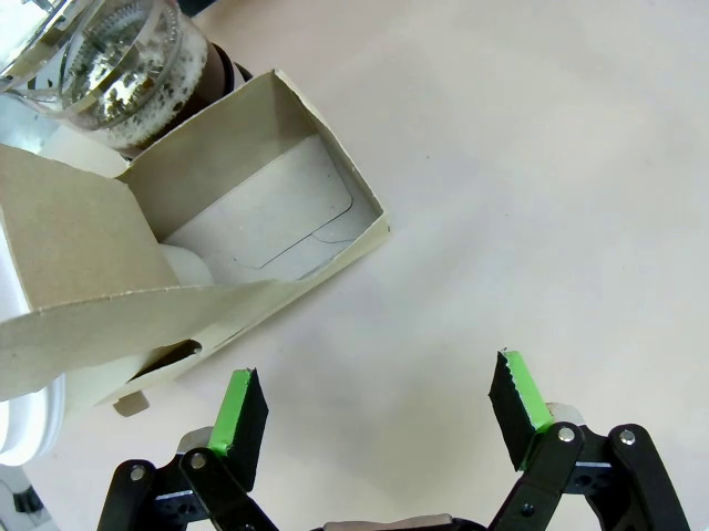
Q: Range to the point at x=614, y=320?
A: I'd estimate 21.7 centimetres.
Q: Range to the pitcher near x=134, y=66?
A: I'd estimate 14.0 centimetres.
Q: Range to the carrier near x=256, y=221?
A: I'd estimate 25.4 centimetres.
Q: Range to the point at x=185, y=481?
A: I'd estimate 8.5 centimetres.
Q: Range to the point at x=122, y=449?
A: I'd estimate 26.0 centimetres.
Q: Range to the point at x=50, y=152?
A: I'd estimate 29.0 centimetres.
